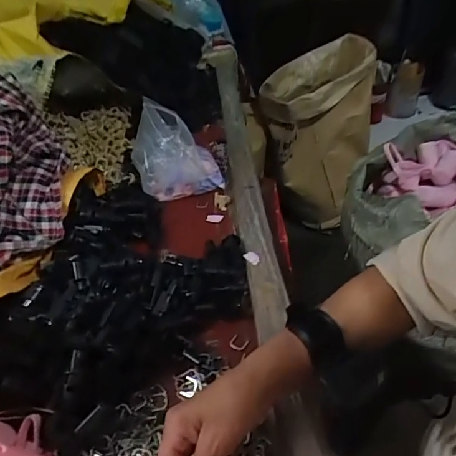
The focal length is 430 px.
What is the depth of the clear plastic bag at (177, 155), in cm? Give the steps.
Edges: (159, 104), (159, 201)
Physical size: about 15.4 cm
Apparent size = 201 - 104 = 97 px
Distance = focal length * physical size / apparent size = 430 * 15.4 / 97 = 68.3 cm
